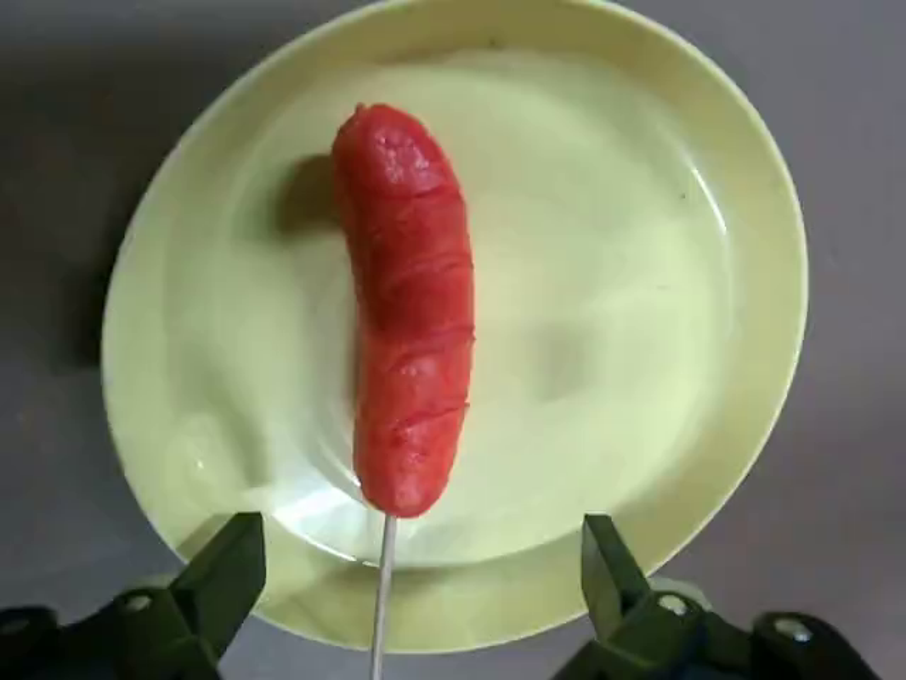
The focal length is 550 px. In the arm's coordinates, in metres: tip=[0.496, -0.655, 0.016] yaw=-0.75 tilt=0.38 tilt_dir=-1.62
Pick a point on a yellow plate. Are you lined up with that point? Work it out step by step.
Yellow plate: at (595, 312)
Spot straight below the gripper: (416, 489)
Offset right in the image ≈ 0.055 m
Offset up in the image ≈ 0.054 m
Image right, in the arm's axes = (cos(yaw), sin(yaw)) = (cos(-0.75), sin(-0.75)) = (0.732, -0.682)
Image up, in the arm's axes = (-sin(yaw), cos(yaw)) = (0.682, 0.732)
Move = offset right * image right + offset up * image up = 0.055 * (0.732, -0.682) + 0.054 * (0.682, 0.732) = (0.077, 0.002) m
Goal = tip + move = (0.496, -0.655) + (0.077, 0.002) = (0.573, -0.653) m
Length of the move = sqrt(0.077^2 + 0.002^2) = 0.077 m
Lined up (within 0.02 m)? 0.077 >= 0.02, so no
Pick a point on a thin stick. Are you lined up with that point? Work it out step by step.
Thin stick: at (385, 595)
Spot straight below the gripper: (416, 489)
Offset right in the image ≈ -0.014 m
Offset up in the image ≈ -0.019 m
Image right, in the arm's axes = (cos(yaw), sin(yaw)) = (cos(-0.75), sin(-0.75)) = (0.732, -0.682)
Image up, in the arm's axes = (-sin(yaw), cos(yaw)) = (0.682, 0.732)
Move = offset right * image right + offset up * image up = -0.014 * (0.732, -0.682) + (-0.019) * (0.682, 0.732) = (-0.023, -0.004) m
Goal = tip + move = (0.496, -0.655) + (-0.023, -0.004) = (0.473, -0.659) m
Length of the move = sqrt((-0.023)^2 + (-0.004)^2) = 0.023 m
Lined up (within 0.02 m)? 0.023 >= 0.02, so no
